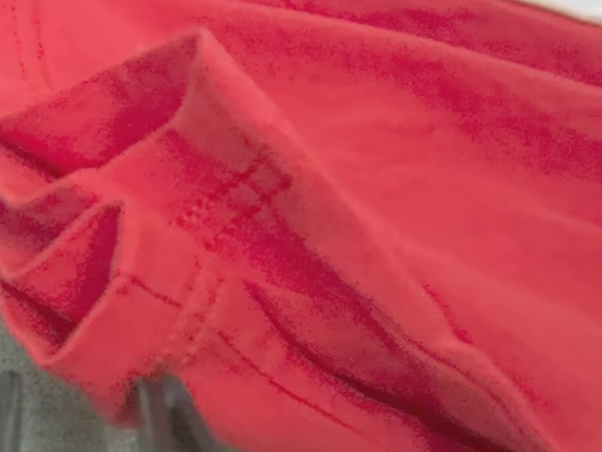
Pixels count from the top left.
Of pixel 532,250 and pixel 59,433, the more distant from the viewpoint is pixel 532,250.
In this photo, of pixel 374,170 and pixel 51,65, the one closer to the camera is pixel 51,65.
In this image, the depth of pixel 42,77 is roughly 14 cm.
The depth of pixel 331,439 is 12 cm.
